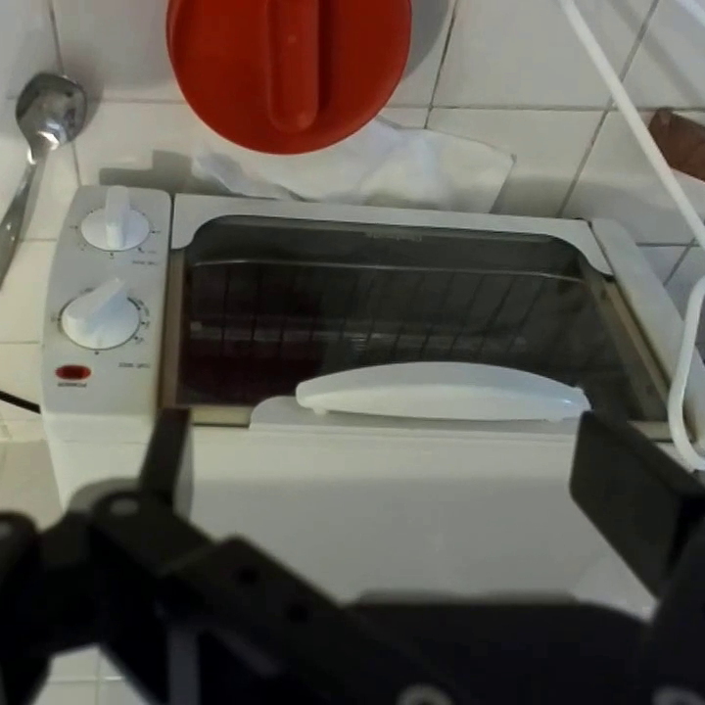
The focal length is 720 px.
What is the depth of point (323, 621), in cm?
8.3
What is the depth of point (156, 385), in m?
0.358
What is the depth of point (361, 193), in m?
0.481
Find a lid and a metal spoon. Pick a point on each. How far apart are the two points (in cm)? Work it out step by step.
Lid: pixel (287, 65), depth ≈ 34.6 cm
Metal spoon: pixel (48, 106), depth ≈ 41.1 cm
Difference in the image plane ≈ 13.4 cm
Depth difference = 41.1 − 34.6 = 6.5 cm
Straight-line distance = √(difference in the image plane² + depth difference²) = √(13.4² + 6.5²) = 14.9 cm
